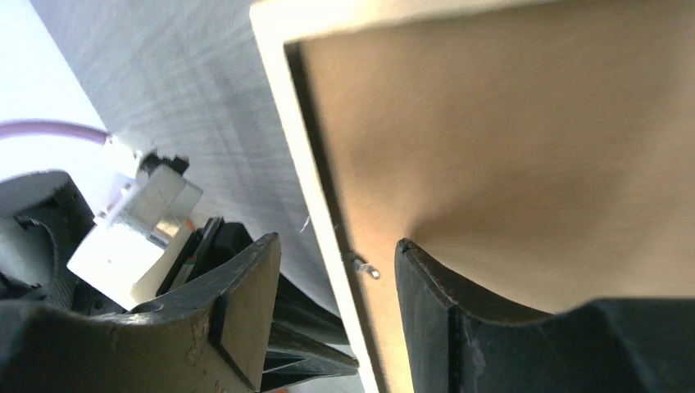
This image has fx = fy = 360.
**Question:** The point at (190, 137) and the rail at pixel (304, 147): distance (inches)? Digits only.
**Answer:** 6.7

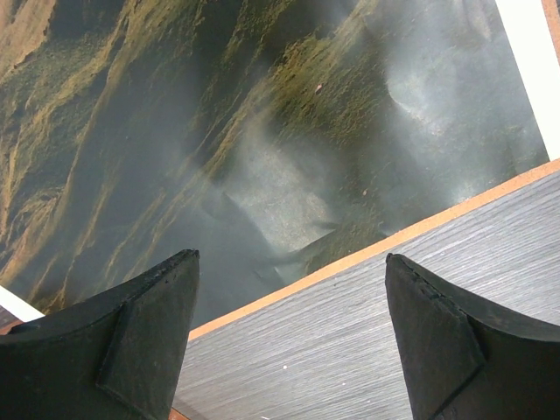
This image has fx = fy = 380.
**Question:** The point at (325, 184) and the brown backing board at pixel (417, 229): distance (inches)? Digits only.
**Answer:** 2.1

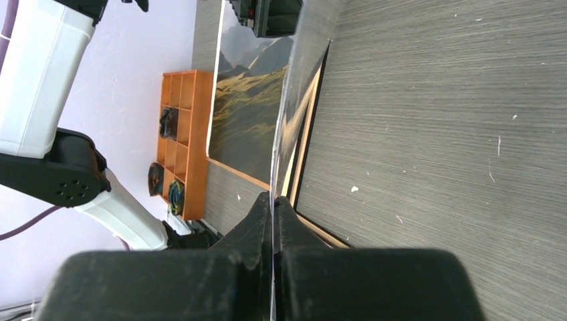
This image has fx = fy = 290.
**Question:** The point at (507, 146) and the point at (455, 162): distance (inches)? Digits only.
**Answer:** 1.6

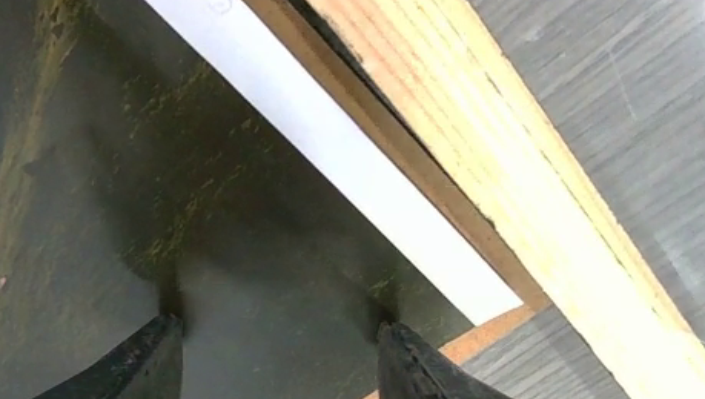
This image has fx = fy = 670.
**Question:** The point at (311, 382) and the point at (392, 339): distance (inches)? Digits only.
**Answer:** 1.5

